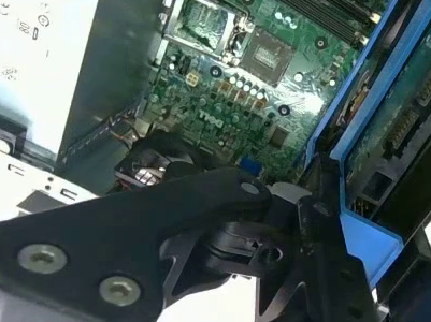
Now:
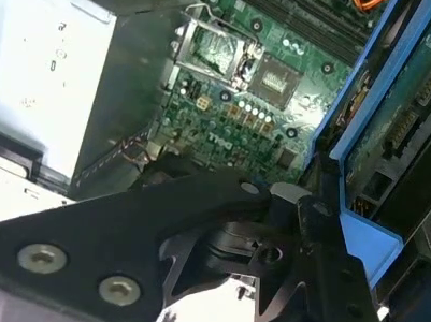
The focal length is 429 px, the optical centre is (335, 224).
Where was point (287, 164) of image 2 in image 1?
[280, 143]
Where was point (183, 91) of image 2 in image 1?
[171, 67]
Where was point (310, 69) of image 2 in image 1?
[303, 43]
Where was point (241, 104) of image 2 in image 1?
[232, 80]
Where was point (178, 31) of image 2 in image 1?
[166, 2]
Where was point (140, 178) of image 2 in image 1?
[129, 156]
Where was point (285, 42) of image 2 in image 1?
[277, 15]
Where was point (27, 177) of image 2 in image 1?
[11, 153]
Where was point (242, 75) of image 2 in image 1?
[233, 50]
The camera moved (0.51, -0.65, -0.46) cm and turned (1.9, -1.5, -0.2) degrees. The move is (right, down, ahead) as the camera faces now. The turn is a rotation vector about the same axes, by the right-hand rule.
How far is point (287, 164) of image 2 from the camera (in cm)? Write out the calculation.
Match in image 1: (280, 143)
Lens distortion: small
Without the rotation = (280, 143) rotated by (-1.9, 1.5, 0.2) degrees = (292, 158)
Disparity in y = 158 − 164 = -6 px, too small to triangulate
Estimated depth ≈ 45.7 cm
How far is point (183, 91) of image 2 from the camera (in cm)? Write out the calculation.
Match in image 1: (171, 67)
Lens distortion: small
Without the rotation = (171, 67) rotated by (-1.9, 1.5, 0.2) degrees = (186, 84)
Disparity in y = 84 − 91 = -7 px, too small to triangulate
Estimated depth ≈ 41.7 cm
